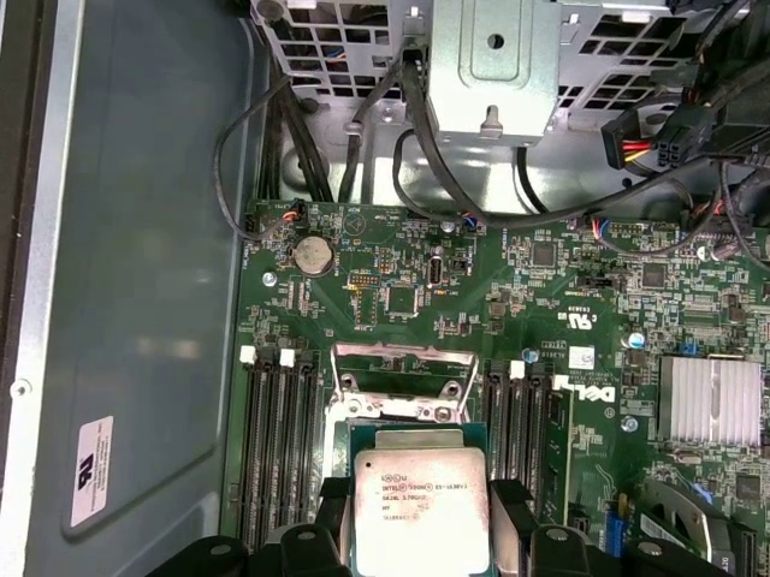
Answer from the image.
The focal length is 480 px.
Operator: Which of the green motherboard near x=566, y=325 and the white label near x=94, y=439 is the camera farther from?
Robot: My answer is the green motherboard.
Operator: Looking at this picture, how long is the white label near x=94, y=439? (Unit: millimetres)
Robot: Estimated 30 millimetres.
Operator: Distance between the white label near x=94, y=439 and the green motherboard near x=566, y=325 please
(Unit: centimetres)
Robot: Somewhere around 21.5 centimetres.
